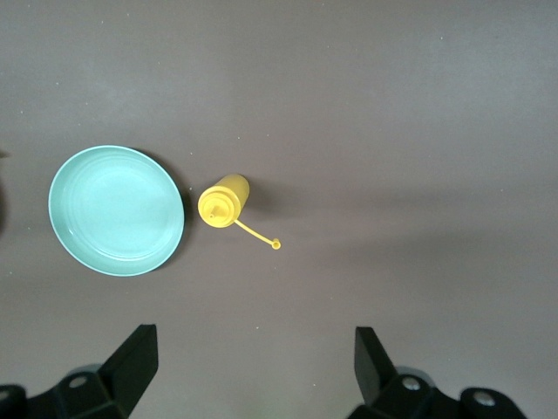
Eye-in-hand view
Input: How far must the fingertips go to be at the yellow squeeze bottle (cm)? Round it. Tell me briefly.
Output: Around 22 cm, I'd say.
